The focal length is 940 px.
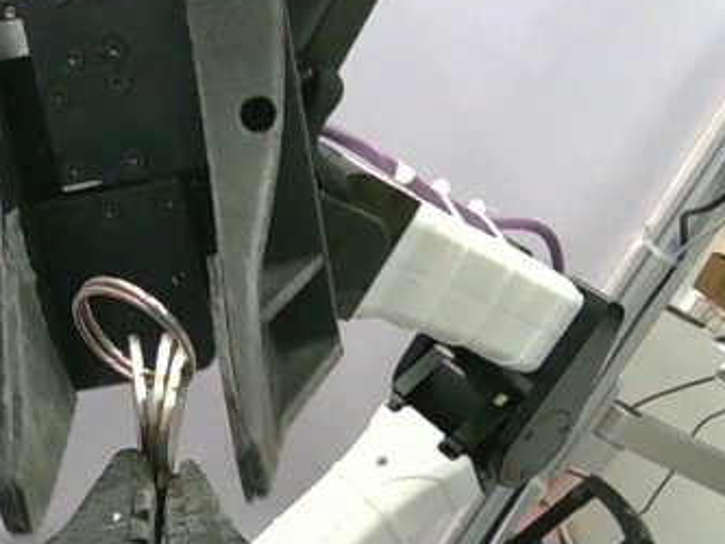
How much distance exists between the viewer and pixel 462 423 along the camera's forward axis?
547mm

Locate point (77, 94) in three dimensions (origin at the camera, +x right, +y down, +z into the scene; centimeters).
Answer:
(-6.6, -4.1, 21.5)

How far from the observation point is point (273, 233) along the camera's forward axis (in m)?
0.22

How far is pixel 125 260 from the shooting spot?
0.22 m

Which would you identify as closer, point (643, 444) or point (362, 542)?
point (362, 542)

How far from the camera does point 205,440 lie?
0.80 m

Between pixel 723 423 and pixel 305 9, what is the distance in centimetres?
72.2

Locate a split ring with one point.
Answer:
(133,320)

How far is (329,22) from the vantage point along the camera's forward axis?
32.3 centimetres

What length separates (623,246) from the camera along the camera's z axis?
2.656 feet

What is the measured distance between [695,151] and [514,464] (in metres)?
0.35

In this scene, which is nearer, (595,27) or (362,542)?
(362,542)

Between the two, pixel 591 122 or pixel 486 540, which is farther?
pixel 486 540

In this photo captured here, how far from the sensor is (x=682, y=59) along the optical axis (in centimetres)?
77.5

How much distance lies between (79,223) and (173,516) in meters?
0.12

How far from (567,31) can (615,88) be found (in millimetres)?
58

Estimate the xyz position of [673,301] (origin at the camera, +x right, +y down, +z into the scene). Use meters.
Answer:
(0.243, 0.027, 0.818)

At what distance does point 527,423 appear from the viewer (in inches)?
21.07

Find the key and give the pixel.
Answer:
[155, 405]
